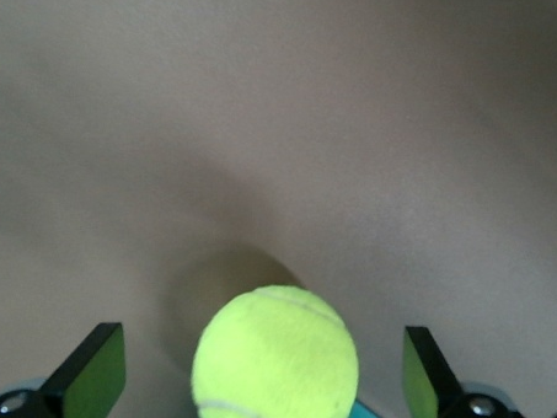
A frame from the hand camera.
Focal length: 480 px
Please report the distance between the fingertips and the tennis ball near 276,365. The tennis ball near 276,365 is 10 millimetres away.
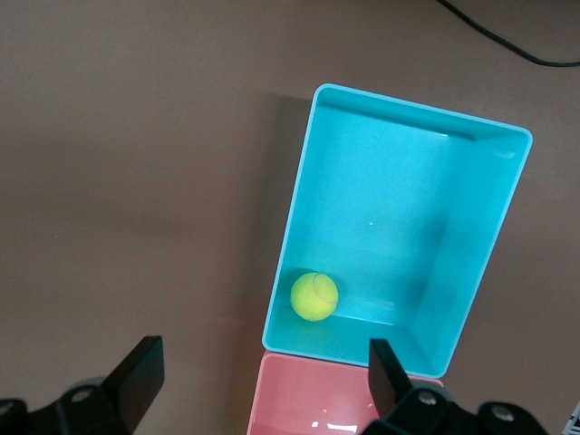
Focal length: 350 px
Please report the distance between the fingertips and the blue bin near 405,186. The blue bin near 405,186 is 379 millimetres away.
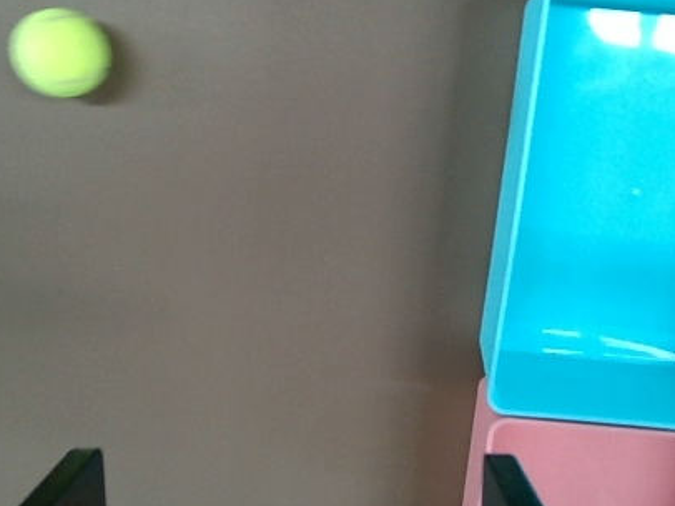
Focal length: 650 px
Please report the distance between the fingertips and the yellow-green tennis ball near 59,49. The yellow-green tennis ball near 59,49 is 428 millimetres away.
